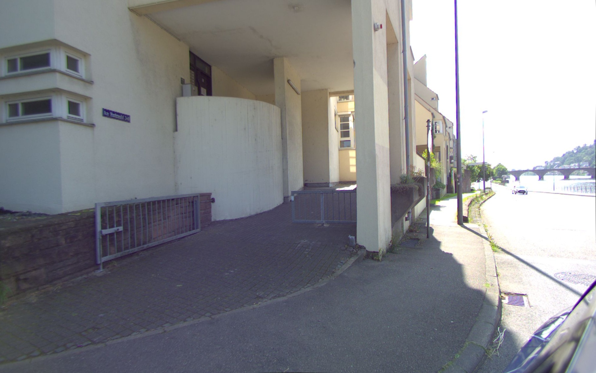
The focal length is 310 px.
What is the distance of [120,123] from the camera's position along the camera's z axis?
248 inches

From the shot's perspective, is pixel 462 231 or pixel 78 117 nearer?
pixel 78 117

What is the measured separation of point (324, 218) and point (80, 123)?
4957 millimetres

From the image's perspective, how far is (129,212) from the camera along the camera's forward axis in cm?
517

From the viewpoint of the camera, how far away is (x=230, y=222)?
7670 mm

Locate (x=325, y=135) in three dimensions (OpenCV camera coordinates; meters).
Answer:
(1.37, -1.98, 13.27)

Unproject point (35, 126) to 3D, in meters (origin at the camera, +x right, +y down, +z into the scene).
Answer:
(-4.29, -0.90, 5.12)

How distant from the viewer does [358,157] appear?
5521 millimetres

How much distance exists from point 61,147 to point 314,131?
9.66 metres

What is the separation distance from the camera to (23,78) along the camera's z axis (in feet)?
17.0

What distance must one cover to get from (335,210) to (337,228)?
61.1 inches

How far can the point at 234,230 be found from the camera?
6995 millimetres

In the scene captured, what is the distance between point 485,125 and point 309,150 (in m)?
33.7

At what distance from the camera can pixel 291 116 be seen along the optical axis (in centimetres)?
1030

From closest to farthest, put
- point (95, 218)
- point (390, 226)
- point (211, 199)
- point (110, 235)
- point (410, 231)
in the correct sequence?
point (95, 218) < point (110, 235) < point (390, 226) < point (211, 199) < point (410, 231)

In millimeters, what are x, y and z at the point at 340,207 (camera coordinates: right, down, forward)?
(1217, 632, 8145)

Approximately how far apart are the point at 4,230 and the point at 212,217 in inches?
188

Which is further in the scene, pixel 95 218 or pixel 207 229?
pixel 207 229

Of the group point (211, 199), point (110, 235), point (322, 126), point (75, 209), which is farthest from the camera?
point (322, 126)

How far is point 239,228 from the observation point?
706 cm

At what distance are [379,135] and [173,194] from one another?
433 centimetres

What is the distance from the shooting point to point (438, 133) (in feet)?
120

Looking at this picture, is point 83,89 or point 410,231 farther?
point 410,231
